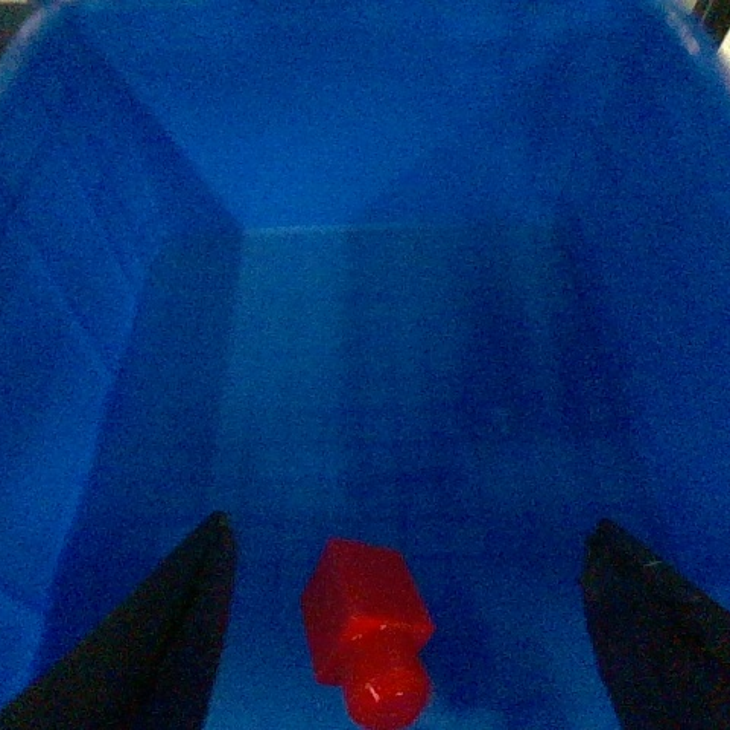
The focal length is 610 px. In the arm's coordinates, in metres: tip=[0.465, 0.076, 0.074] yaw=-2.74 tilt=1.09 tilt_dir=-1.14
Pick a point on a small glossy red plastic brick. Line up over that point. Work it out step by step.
Small glossy red plastic brick: at (367, 630)
Spot straight below the gripper: (395, 647)
Offset right in the image ~ -0.010 m
Offset up in the image ~ 0.005 m
Image right, in the arm's axes = (cos(yaw), sin(yaw)) = (cos(-2.74), sin(-2.74)) = (-0.920, -0.391)
Image up, in the arm's axes = (-sin(yaw), cos(yaw)) = (0.391, -0.920)
Move = offset right * image right + offset up * image up = -0.010 * (-0.920, -0.391) + 0.005 * (0.391, -0.920) = (0.011, -0.001) m
New position = tip + move = (0.465, 0.076) + (0.011, -0.001) = (0.476, 0.075) m
Distance to move = sqrt(0.011**2 + (-0.001)**2) = 0.011 m
Lined up already (within 0.02 m)? 0.011 < 0.02, so yes
